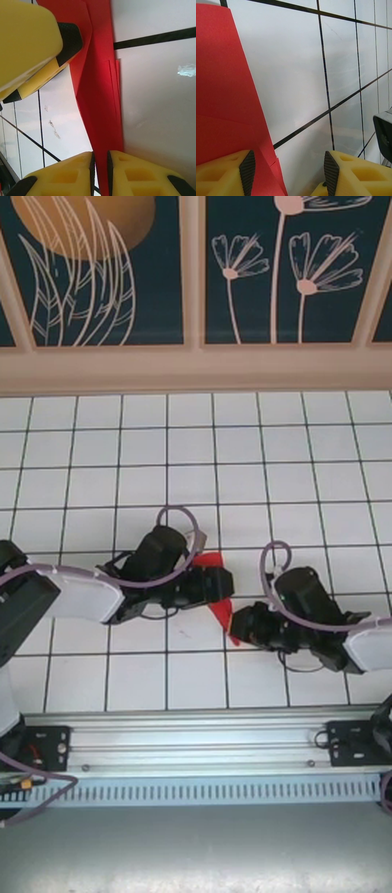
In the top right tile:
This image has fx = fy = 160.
jaw tip to the paper near <198, 81> distance: 2.5 inches.
